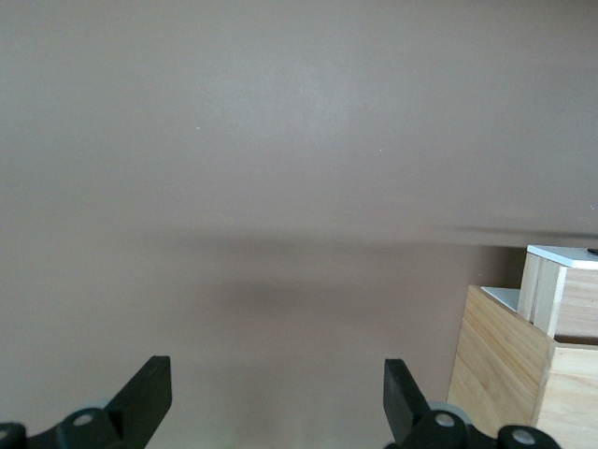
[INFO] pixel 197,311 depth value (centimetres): 59.5
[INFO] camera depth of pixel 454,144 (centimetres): 54.8
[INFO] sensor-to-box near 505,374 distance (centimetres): 48.2
